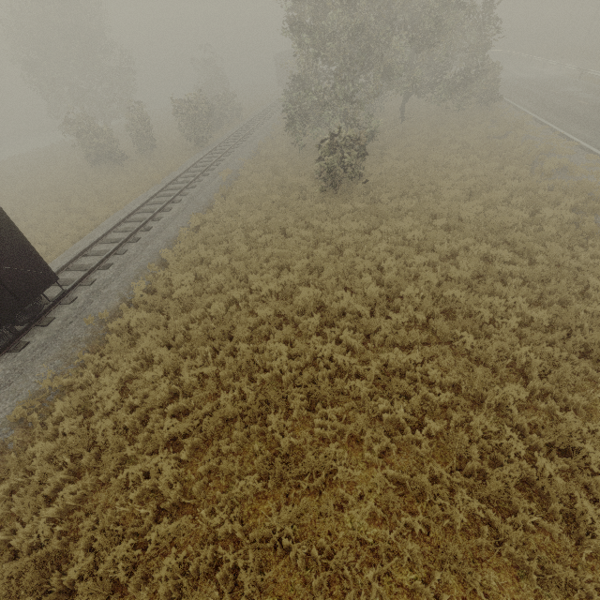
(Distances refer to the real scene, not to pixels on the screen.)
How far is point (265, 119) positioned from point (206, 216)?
2215 cm

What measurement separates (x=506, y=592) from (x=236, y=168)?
73.8 feet

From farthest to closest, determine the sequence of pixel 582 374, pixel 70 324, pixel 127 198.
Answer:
pixel 127 198
pixel 70 324
pixel 582 374

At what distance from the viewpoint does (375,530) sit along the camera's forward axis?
5184 millimetres

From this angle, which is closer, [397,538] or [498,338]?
[397,538]

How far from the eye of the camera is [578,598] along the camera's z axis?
3.96 meters

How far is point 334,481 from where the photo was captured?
19.1ft

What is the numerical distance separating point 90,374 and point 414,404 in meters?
8.60

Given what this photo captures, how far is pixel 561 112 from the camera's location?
20.8 metres

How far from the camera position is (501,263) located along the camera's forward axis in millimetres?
9992

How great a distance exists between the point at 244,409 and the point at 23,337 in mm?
7726

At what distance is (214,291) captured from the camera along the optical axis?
35.9ft

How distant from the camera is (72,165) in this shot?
2877 cm

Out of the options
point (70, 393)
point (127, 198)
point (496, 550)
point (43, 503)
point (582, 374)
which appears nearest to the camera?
point (496, 550)

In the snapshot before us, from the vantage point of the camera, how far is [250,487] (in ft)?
18.6

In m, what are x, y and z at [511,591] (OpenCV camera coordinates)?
(3.13, 4.31, 4.44)

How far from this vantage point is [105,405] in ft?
23.9

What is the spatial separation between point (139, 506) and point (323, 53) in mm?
21447

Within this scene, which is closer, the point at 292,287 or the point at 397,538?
the point at 397,538

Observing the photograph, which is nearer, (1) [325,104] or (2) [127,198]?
(1) [325,104]

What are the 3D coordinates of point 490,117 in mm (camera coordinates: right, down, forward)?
(14160, -13533, 22266)

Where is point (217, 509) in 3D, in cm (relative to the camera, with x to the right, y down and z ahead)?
(-157, 400, 573)

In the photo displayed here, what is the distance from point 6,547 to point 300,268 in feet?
31.2
